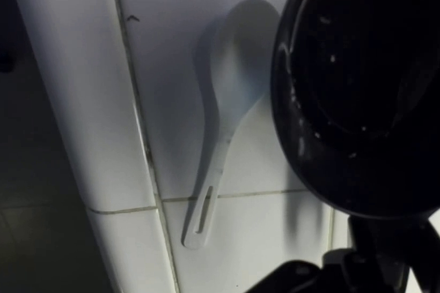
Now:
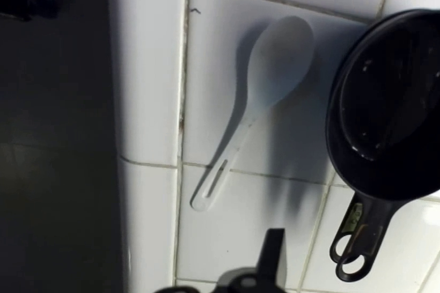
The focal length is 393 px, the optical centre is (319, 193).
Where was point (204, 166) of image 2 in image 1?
[187, 199]
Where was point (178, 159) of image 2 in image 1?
[156, 197]
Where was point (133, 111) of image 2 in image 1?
[88, 154]
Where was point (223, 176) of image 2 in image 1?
[211, 205]
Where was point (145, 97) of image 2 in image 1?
[97, 135]
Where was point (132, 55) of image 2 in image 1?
[67, 87]
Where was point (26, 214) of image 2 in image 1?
[31, 276]
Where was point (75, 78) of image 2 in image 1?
[48, 128]
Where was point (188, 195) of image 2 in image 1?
[177, 234]
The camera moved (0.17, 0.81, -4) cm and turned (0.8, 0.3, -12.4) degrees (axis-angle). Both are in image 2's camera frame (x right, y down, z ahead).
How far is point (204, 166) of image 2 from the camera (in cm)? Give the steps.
In image 1: (187, 199)
Lens distortion: small
With the camera's turn undone = (187, 199) rotated by (-0.8, -0.3, 12.4) degrees = (186, 176)
Parallax in x = 186 - 204 = -18 px
Pixels from centre = 186 - 319 = -133 px
Depth = (focal length * move right - pixels from centre * move ahead) / parallax = (393 * 0.17 - (-133) * (-4)) / (-18) = (66.81 - 532) / (-18) = -465.19 / (-18) = 25.8 cm
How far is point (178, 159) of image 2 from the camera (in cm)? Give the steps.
In image 1: (156, 197)
Lens distortion: small
With the camera's turn undone = (156, 197) rotated by (-0.8, -0.3, 12.4) degrees = (156, 167)
Parallax in x = 156 - 178 = -22 px
Pixels from centre = 156 - 319 = -163 px
Depth = (focal length * move right - pixels from centre * move ahead) / parallax = (393 * 0.17 - (-163) * (-4)) / (-22) = (66.81 - 652) / (-22) = -585.19 / (-22) = 26.6 cm
